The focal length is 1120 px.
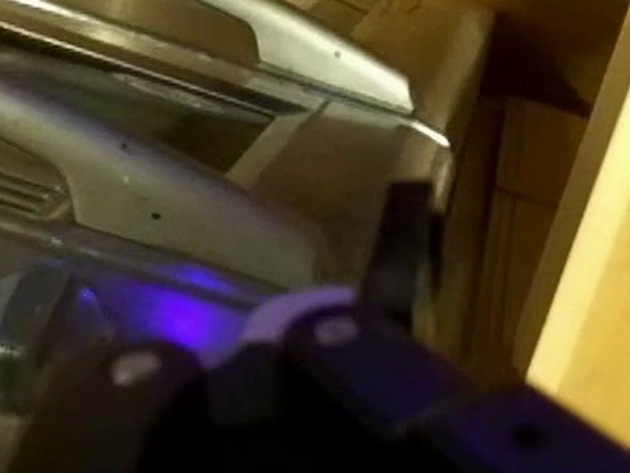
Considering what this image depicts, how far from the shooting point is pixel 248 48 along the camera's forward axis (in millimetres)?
760

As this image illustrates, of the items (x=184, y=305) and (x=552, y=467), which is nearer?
(x=552, y=467)

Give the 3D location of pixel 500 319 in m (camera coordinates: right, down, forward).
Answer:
(0.119, 0.054, 0.721)

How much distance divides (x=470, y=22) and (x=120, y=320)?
721 mm

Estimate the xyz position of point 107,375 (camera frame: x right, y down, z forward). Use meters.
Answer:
(-0.019, 0.013, 0.113)

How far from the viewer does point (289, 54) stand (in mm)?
746

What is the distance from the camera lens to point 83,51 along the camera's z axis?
26.96 inches

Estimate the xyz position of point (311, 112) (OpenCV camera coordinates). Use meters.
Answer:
(-0.002, -0.076, 0.695)

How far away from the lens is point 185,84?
0.682 m

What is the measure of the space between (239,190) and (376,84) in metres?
0.283

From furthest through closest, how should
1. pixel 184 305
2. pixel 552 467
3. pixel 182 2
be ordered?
pixel 182 2
pixel 184 305
pixel 552 467

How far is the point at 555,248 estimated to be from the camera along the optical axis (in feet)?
1.709

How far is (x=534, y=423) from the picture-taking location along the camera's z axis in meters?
0.094

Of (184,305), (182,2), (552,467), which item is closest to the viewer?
(552,467)

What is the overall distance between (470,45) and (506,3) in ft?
0.910

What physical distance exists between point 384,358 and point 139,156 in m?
0.368

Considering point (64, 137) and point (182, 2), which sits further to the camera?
point (182, 2)

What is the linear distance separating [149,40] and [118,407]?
0.642 metres

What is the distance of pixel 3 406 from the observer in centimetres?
41.5

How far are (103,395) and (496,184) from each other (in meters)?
0.840

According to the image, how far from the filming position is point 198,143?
2.007ft

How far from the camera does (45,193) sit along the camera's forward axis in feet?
1.639
